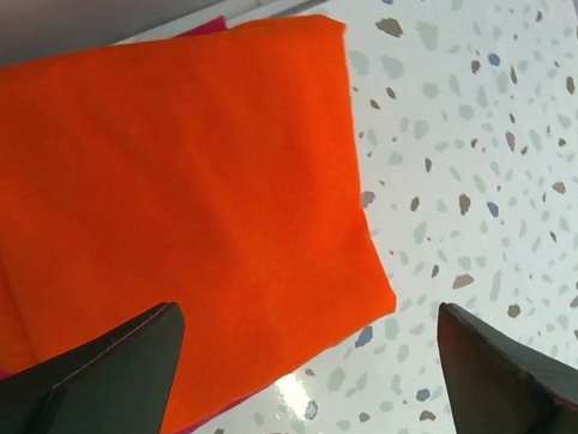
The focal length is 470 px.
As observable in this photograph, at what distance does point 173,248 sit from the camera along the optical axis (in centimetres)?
24.6

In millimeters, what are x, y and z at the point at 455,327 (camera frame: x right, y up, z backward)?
(45, -30, -123)

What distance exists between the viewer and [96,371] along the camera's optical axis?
9.5cm

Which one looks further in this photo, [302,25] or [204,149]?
[302,25]

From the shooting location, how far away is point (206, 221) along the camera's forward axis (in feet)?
0.829

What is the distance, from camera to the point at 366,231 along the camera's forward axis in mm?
309

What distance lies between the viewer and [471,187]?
0.431 metres

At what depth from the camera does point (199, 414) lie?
9.97 inches

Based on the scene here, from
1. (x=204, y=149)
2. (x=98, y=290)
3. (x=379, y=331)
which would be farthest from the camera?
(x=379, y=331)

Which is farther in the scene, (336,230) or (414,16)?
(414,16)

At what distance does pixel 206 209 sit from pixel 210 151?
3.1 centimetres

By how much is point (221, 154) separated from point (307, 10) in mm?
170

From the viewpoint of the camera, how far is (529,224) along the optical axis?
463mm

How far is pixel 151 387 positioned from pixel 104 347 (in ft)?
0.082

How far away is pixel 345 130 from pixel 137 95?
12.1cm

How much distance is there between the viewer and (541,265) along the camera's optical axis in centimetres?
47.2

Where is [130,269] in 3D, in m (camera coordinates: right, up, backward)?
(-0.078, -0.026, -0.237)

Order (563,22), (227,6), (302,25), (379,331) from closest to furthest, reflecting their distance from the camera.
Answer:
(302,25) → (227,6) → (379,331) → (563,22)

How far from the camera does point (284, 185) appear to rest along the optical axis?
10.74 inches

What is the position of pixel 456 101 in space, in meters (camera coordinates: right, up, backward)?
(0.154, 0.107, -0.422)

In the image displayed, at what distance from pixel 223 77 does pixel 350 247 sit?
12.7 centimetres

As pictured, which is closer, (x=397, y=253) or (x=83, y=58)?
(x=83, y=58)

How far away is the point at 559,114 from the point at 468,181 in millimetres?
151
